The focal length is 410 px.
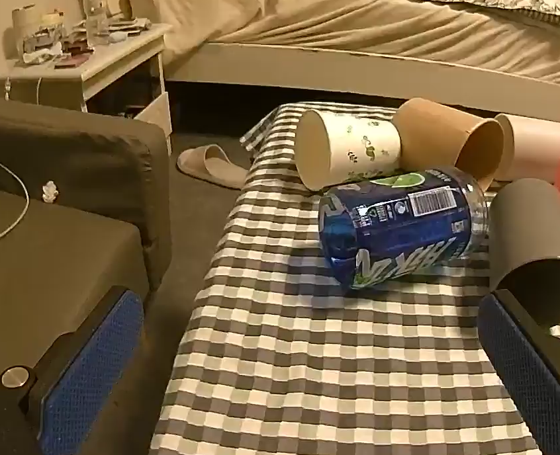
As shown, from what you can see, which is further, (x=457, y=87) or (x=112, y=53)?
(x=457, y=87)

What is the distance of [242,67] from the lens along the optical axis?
123.5 cm

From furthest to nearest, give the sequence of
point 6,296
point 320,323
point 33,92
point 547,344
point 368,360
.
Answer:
1. point 33,92
2. point 6,296
3. point 320,323
4. point 368,360
5. point 547,344

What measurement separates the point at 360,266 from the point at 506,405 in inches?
5.09

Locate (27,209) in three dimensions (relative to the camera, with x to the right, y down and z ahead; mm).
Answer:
(-472, -19, 657)

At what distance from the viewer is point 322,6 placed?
111.0 cm

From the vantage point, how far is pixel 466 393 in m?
0.214

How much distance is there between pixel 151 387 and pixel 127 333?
708 mm

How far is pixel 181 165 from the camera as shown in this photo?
52.24 inches

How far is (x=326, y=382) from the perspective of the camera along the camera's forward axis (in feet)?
0.745

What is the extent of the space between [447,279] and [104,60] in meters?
0.889

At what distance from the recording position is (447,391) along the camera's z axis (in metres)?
0.217

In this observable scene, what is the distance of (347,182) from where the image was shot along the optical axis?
356mm

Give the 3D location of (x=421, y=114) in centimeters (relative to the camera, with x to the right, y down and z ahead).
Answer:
(12.9, -10.1, 34.6)

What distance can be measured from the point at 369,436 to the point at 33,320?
18.97 inches

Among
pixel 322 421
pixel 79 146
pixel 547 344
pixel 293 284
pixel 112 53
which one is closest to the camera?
pixel 547 344

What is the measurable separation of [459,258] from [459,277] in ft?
0.067

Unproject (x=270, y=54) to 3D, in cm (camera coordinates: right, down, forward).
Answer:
(-3.5, -53.7, 119.4)

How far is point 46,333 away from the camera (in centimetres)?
47.2

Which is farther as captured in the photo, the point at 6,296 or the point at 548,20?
the point at 548,20

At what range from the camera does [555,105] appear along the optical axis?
109.9 cm

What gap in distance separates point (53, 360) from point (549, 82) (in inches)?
56.63
